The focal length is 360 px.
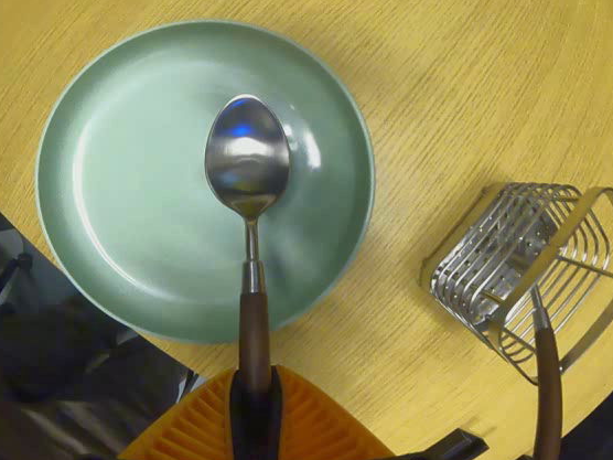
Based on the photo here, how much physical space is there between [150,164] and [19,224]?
0.129 m

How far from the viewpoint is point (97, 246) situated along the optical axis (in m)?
0.209

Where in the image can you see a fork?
[546,393]

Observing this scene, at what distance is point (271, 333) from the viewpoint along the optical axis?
9.21 inches

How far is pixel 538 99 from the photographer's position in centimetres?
22.2

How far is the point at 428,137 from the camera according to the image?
0.733ft

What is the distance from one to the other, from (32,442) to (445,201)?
42.1 cm

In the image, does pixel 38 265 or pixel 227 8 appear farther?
pixel 38 265

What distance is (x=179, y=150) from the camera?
0.208 meters

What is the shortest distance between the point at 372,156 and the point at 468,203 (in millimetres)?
88

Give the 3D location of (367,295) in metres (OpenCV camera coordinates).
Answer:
(0.041, 0.049, 0.235)

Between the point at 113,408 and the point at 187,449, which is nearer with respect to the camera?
the point at 187,449

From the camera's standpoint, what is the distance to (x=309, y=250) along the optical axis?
0.705ft

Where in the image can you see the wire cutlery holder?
(537, 260)

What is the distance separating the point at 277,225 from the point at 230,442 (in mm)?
151

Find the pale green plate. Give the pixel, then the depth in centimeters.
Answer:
(118,183), 20.7 centimeters

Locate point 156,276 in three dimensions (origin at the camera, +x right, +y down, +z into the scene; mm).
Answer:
(-96, 35, 216)

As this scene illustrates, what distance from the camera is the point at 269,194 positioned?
0.609 ft

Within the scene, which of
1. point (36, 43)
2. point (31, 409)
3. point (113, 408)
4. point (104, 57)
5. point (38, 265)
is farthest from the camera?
point (38, 265)

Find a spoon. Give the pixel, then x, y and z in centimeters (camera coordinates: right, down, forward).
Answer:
[247,161], at (-2.9, -4.0, 17.9)

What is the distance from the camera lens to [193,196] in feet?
0.702
